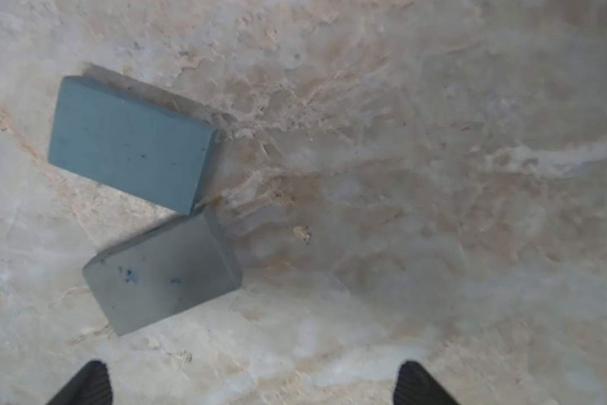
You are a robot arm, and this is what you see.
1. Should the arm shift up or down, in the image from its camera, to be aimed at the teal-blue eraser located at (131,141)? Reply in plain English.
In the gripper's camera frame, the direction toward the teal-blue eraser located at (131,141) is up.
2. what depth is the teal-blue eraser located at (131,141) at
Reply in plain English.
The depth at the teal-blue eraser located at (131,141) is 4.2 in.
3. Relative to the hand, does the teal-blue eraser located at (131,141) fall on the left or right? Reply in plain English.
Relative to the end effector, the teal-blue eraser located at (131,141) falls on the left.
